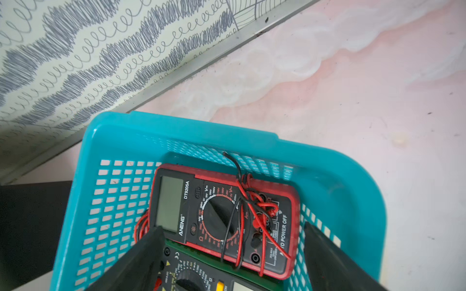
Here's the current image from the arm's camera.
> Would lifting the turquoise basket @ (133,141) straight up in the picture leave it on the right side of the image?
no
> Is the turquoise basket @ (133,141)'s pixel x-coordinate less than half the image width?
yes
